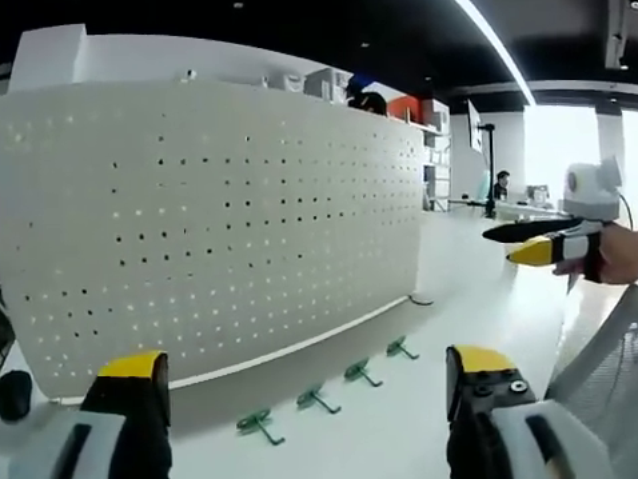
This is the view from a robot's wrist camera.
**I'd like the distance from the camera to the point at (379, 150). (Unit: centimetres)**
46.1 cm.

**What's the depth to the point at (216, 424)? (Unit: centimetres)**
25.4 cm.

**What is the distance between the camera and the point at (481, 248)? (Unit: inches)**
39.2 in.

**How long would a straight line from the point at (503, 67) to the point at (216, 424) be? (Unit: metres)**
5.020 m.

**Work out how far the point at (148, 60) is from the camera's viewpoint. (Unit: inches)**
76.4 in.

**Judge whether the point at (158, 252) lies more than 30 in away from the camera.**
No.

